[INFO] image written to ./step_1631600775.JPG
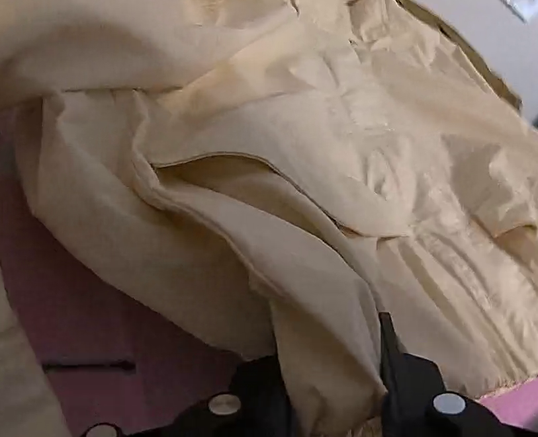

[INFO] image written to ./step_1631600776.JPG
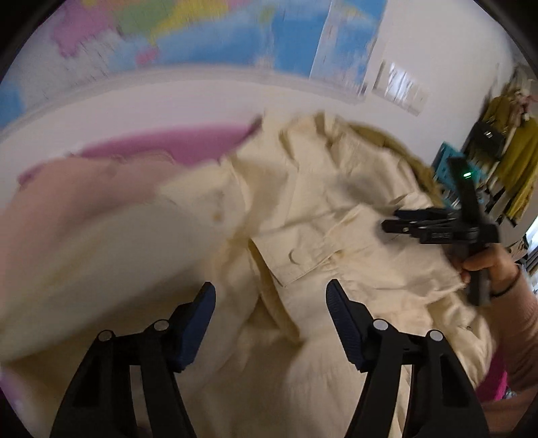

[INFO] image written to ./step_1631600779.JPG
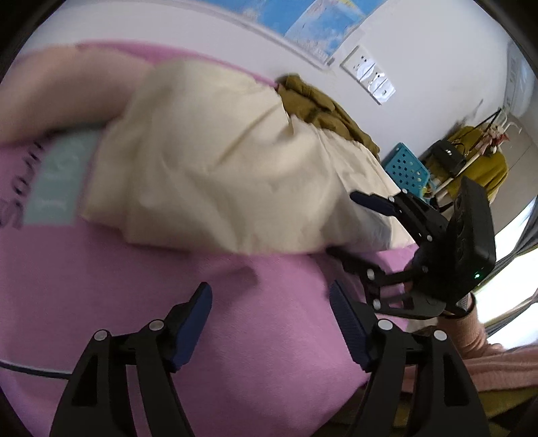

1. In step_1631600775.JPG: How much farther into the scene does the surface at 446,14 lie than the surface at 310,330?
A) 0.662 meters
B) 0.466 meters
B)
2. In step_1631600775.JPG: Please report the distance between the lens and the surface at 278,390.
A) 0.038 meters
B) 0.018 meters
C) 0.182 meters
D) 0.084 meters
D)
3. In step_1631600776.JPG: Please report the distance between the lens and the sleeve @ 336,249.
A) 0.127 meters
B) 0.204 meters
B)
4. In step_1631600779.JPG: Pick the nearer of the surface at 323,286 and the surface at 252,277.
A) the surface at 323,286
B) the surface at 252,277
B)
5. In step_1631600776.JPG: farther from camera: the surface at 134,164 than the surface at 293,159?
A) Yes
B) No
B)
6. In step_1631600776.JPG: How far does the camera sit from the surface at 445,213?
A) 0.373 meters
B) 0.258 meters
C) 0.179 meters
C)
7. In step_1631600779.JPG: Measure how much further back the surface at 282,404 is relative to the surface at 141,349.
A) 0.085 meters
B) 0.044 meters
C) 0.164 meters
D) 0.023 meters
B)
